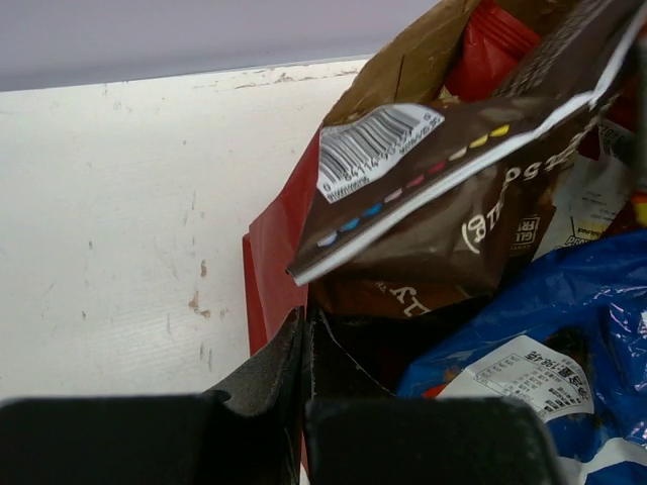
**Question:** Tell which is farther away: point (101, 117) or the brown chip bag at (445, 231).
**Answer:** Between point (101, 117) and the brown chip bag at (445, 231), the greater distance from the camera belongs to point (101, 117).

